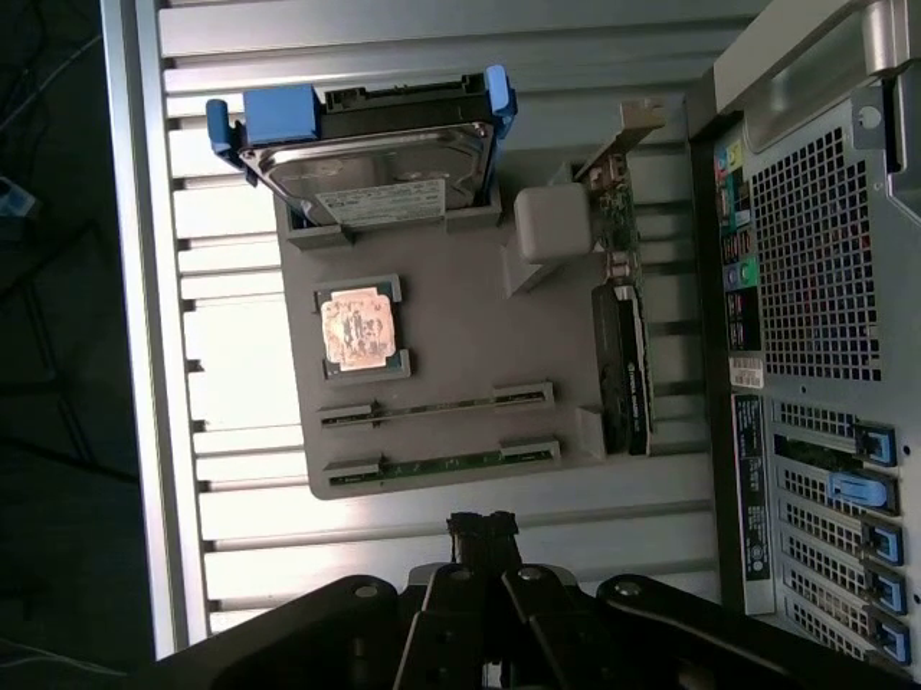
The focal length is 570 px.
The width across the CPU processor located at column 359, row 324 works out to 47 millimeters.
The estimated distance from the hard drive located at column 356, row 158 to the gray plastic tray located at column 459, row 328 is 155 millimeters.
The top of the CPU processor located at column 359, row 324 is 21 millimeters above the tabletop.
